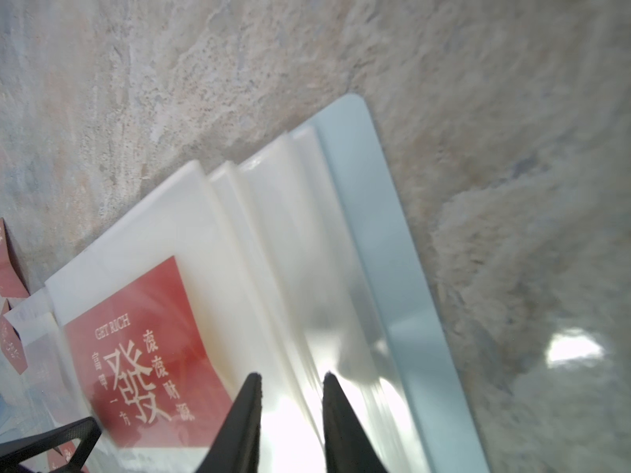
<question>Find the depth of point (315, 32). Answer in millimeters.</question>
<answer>Around 88 millimeters.</answer>
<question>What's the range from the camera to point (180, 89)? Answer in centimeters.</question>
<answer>Point (180, 89) sits about 11.9 centimeters away.</answer>
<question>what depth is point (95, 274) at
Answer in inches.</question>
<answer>Its depth is about 6.2 inches.</answer>
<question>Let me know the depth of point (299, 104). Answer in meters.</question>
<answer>0.095 meters, roughly.</answer>
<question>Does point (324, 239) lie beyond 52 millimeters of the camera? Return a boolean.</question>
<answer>True</answer>
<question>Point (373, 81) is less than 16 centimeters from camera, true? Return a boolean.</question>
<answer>True</answer>
